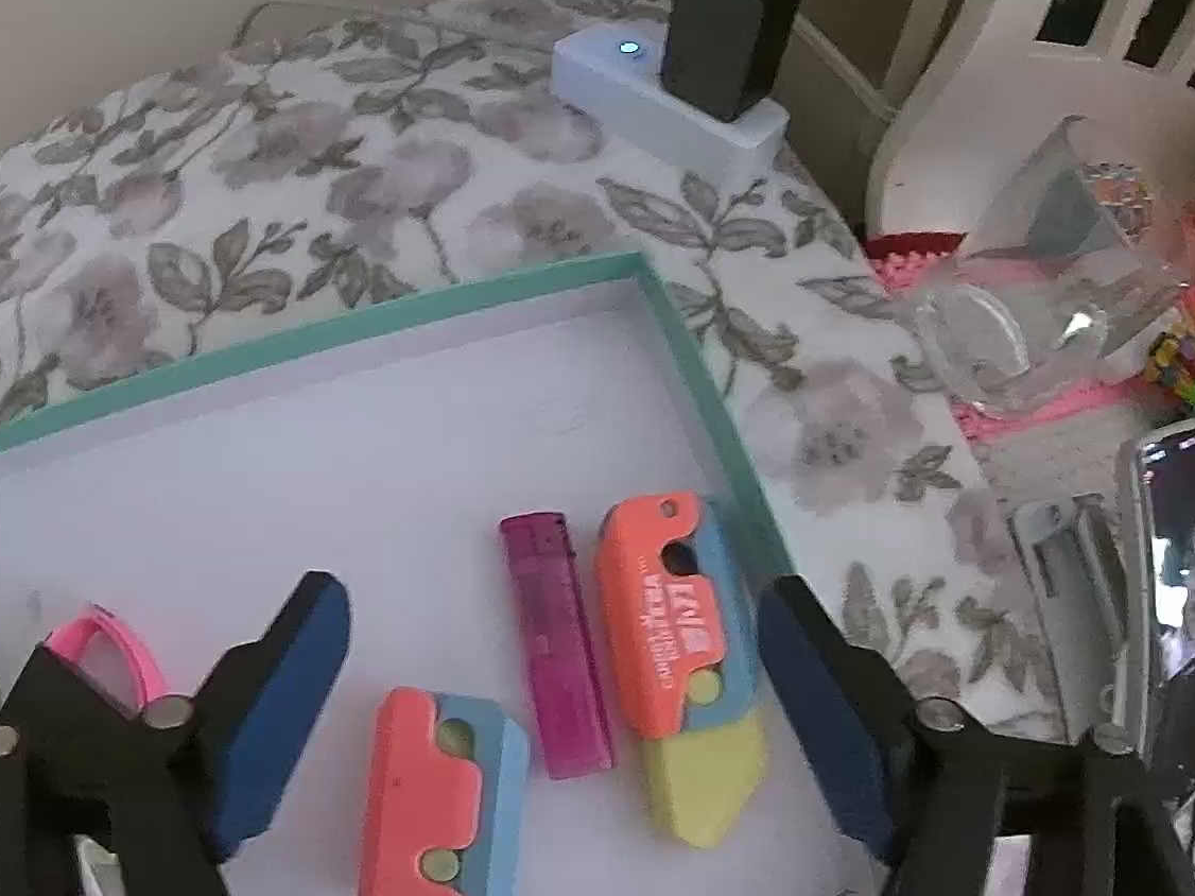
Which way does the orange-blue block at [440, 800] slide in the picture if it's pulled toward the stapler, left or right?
Right
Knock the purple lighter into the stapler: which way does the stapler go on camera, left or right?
Right
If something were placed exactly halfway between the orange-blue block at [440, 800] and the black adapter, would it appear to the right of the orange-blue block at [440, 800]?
Yes
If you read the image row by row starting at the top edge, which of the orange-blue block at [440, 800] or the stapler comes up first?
The stapler
